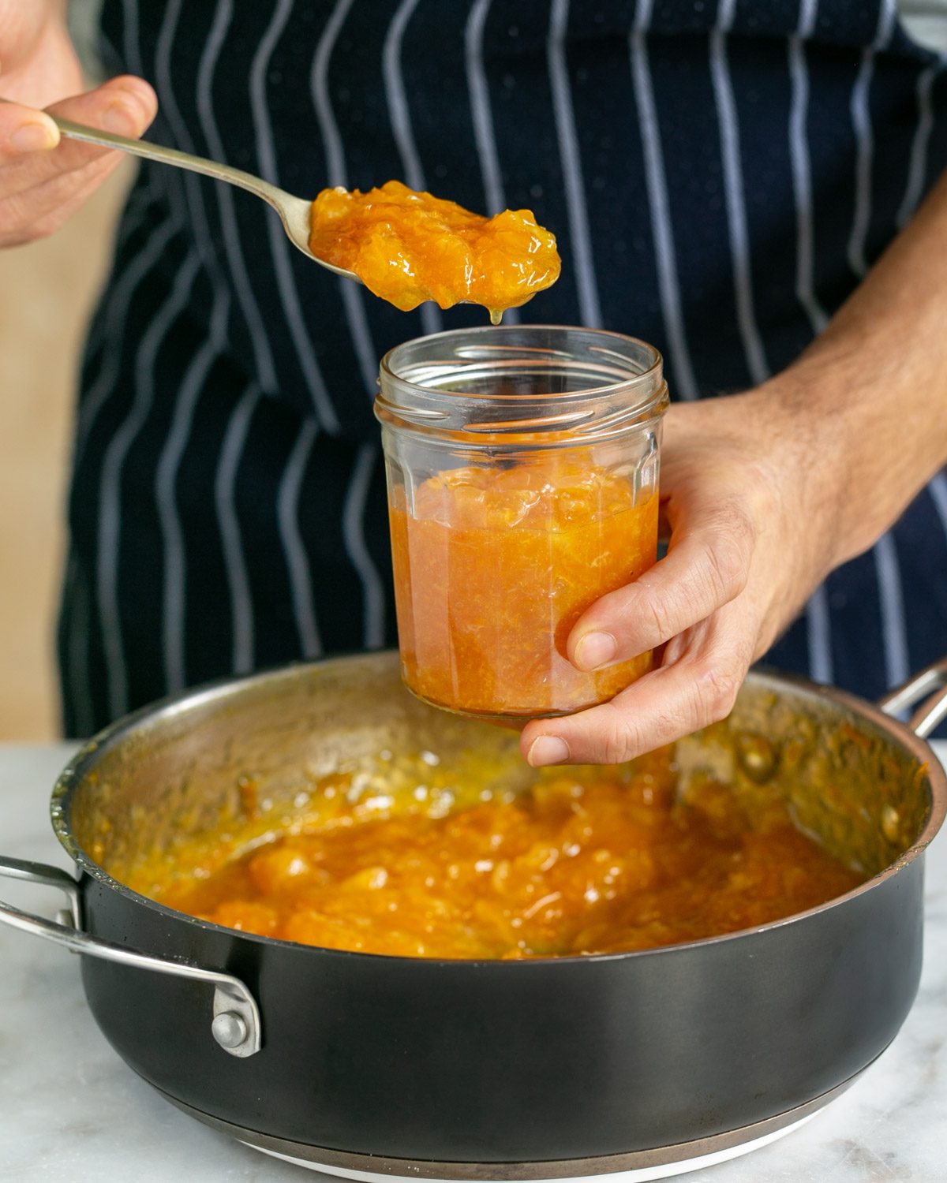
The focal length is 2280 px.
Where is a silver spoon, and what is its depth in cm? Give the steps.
Location: (218, 172)
Endpoints: (52, 115), (360, 281)
Size in pixels = sqrt((360 - 52)^2 + (281 - 115)^2) = 350 px
Real size: about 10.4 cm
Distance from the camera = focal length * real size / size in pixels = 2280 * 10.4 / 350 = 67.7 cm
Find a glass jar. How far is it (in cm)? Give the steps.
Location: (518, 506)
Endpoints: (492, 716), (539, 326)
Size in pixels = sqrt((539 - 492)^2 + (716 - 326)^2) = 393 px
Real size: about 11.1 cm
Distance from the camera = focal length * real size / size in pixels = 2280 * 11.1 / 393 = 64.4 cm
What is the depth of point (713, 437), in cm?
72.7
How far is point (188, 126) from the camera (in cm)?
88.7
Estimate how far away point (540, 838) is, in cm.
79.8
